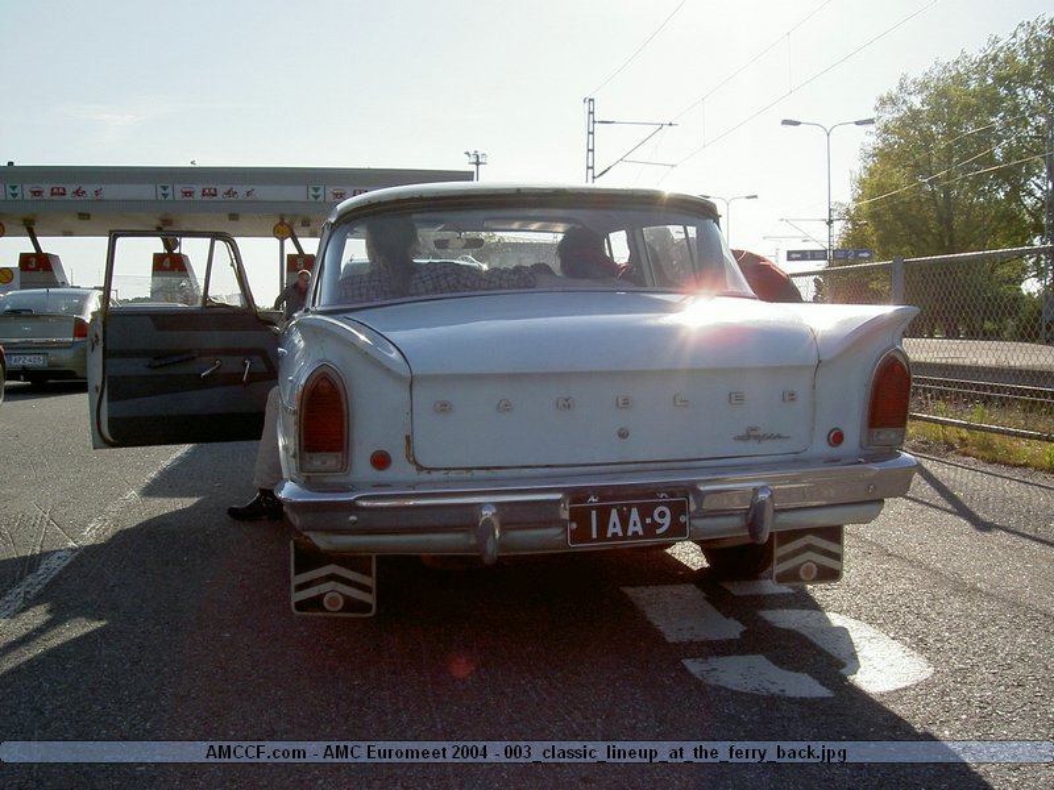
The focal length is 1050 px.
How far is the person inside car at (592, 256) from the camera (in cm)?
451.2
